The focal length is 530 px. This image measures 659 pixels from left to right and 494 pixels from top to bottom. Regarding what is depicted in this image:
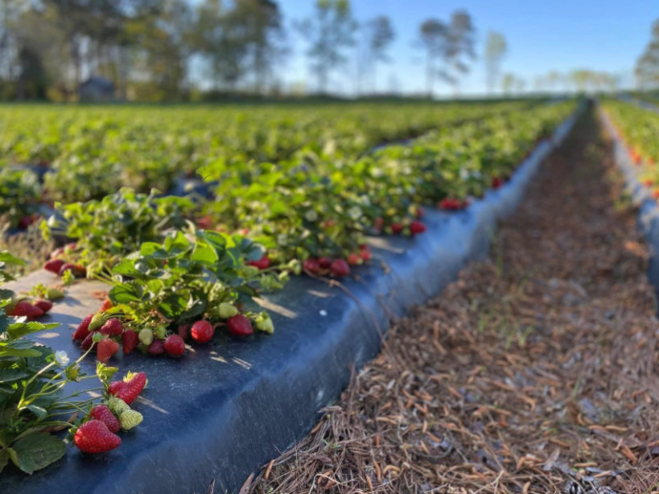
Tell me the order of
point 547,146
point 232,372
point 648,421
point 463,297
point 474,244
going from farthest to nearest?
1. point 547,146
2. point 474,244
3. point 463,297
4. point 648,421
5. point 232,372

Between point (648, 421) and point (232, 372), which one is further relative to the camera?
point (648, 421)

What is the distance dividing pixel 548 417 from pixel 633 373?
75cm

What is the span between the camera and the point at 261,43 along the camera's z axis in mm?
58344

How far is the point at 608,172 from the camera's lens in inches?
406

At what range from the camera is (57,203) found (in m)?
2.81

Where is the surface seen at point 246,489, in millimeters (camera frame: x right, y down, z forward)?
(-287, 840, 1834)

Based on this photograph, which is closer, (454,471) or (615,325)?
(454,471)

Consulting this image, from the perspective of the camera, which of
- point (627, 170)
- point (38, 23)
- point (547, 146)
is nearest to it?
point (627, 170)

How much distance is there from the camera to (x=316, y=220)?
315 cm

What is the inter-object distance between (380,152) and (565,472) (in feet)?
10.1

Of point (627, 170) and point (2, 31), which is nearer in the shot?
point (627, 170)

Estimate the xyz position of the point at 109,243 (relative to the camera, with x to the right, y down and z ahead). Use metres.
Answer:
(-1.20, -0.02, 2.88)

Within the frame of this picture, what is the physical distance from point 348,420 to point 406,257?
1559 mm

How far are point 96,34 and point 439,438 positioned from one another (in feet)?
183

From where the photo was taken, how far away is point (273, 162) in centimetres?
691

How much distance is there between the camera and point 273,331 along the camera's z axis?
238cm

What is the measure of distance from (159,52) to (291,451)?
5385 centimetres

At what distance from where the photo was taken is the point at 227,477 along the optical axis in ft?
5.97

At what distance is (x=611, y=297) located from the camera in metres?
4.40

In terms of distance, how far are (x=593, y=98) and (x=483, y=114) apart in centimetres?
5943

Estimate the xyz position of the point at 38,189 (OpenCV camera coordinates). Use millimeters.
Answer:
(-2256, -446, 4102)

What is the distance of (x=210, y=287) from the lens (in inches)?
91.7
